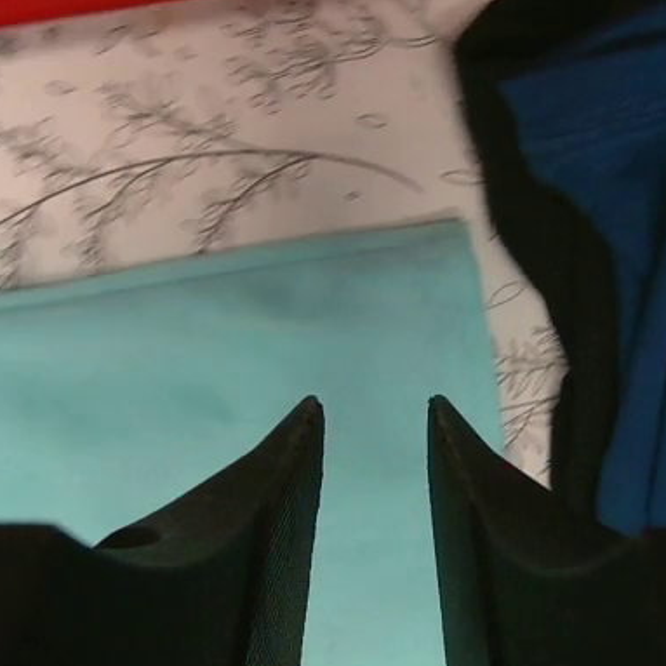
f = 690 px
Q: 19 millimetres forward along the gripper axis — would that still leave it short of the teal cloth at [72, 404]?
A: Yes
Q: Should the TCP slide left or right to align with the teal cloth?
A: left
